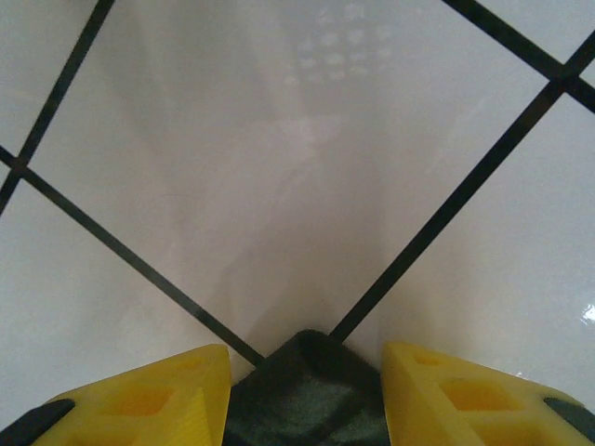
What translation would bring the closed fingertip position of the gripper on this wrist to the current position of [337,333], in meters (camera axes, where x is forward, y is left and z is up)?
(0.004, -0.009, 0.006)

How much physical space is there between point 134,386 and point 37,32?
95mm

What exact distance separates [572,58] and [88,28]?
11.6 cm

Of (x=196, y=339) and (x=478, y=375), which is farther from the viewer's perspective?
(x=196, y=339)

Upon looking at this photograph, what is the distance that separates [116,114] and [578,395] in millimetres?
138

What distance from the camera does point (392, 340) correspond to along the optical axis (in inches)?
3.75

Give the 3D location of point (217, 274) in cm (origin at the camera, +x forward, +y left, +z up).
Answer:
(10.0, 2.2, -1.3)

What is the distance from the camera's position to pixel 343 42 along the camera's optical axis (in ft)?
0.281

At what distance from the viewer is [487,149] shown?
0.276ft

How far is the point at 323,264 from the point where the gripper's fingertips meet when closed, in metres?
0.025

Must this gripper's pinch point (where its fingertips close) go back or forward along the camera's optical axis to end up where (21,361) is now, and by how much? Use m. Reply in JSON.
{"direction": "forward", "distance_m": 0.024}

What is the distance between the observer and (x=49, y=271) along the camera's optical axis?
10.9 centimetres

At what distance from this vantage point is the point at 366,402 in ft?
0.285

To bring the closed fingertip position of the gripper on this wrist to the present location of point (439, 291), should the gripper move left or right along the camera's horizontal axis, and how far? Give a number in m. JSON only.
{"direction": "right", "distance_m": 0.033}

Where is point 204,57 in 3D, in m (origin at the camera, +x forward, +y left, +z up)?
(0.092, 0.023, 0.043)

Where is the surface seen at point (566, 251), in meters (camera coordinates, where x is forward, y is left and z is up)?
(0.085, -0.063, -0.006)

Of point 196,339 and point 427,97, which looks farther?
point 196,339

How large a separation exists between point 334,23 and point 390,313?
0.072 meters

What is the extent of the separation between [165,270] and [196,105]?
46 mm

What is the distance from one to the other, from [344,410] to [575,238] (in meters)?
0.067

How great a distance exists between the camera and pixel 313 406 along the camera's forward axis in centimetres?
8.8

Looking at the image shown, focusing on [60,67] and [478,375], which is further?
[60,67]

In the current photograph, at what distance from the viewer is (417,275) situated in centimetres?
9.2

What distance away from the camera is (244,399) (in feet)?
0.303

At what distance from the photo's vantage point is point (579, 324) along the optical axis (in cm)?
8.7
